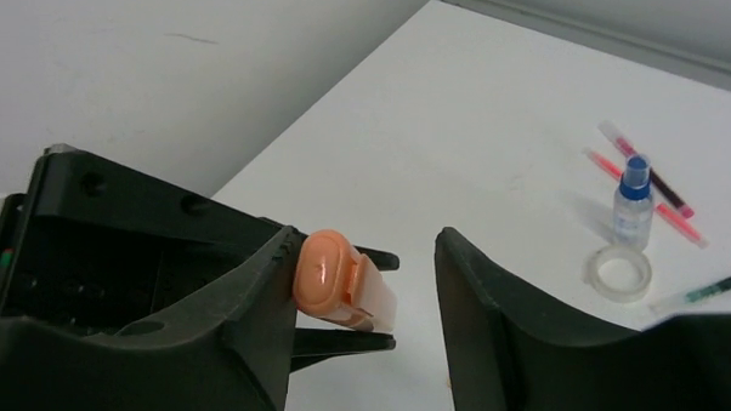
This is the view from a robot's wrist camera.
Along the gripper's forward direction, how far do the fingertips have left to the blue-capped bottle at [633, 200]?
15.4 cm.
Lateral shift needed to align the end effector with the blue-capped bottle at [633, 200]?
Right: 21.5 cm.
